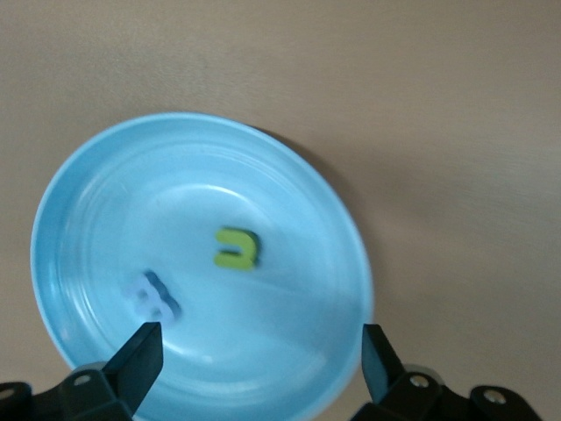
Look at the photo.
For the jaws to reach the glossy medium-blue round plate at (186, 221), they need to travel 0.047 metres to the left, 0.055 metres up and 0.040 metres forward.
